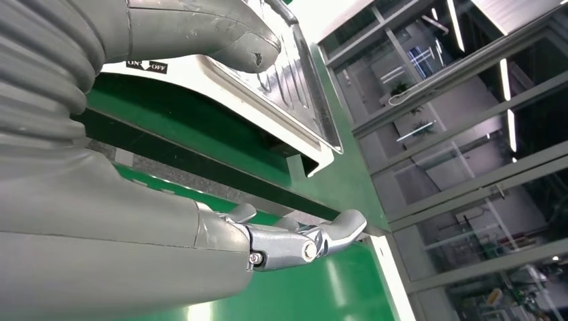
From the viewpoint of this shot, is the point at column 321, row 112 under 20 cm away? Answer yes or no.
No.
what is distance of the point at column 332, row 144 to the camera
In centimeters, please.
37.5 cm.
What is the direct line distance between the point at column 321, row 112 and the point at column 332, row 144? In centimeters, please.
5.2 cm.
